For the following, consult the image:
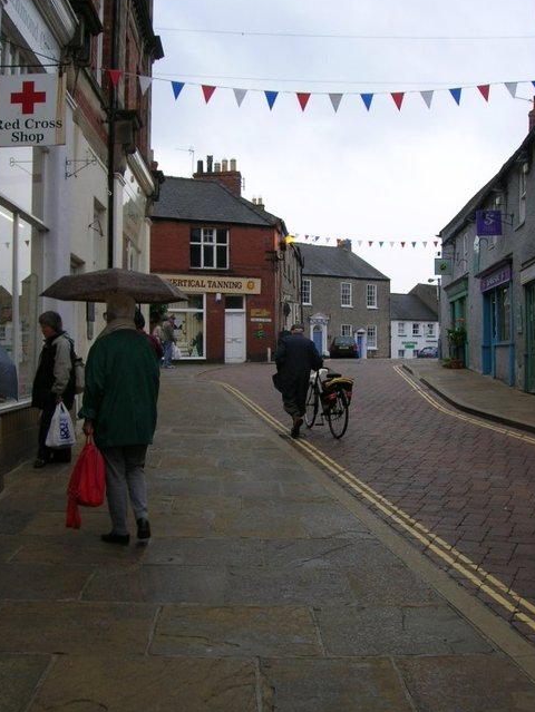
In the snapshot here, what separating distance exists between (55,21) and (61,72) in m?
1.92

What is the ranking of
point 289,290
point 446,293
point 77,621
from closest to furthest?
1. point 77,621
2. point 446,293
3. point 289,290

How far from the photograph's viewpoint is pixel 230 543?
5145mm

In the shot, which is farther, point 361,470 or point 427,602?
point 361,470

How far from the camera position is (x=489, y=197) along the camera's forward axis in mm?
19633

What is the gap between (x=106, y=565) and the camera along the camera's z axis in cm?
457

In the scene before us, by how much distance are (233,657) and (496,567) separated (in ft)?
7.04

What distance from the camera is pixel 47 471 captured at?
7275mm

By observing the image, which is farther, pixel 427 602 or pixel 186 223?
pixel 186 223

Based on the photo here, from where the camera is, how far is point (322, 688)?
3.04 meters

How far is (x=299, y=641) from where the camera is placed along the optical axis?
350 centimetres

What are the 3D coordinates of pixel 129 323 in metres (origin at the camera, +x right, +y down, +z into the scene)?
(-0.98, -0.23, 5.13)

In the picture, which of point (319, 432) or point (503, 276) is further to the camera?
point (503, 276)

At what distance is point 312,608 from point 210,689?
1.05 m

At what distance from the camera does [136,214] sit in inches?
644

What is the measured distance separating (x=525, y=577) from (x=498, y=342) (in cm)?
1561

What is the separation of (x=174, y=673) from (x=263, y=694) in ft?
1.39

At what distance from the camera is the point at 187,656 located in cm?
329

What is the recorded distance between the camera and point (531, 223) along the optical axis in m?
15.8

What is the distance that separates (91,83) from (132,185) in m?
5.06

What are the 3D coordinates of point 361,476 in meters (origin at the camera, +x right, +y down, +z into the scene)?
(1.01, 1.29, 7.71)

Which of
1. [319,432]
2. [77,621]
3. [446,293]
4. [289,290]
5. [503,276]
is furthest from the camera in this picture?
[289,290]

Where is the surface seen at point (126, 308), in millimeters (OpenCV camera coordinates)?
(-1010, -343, 5152)
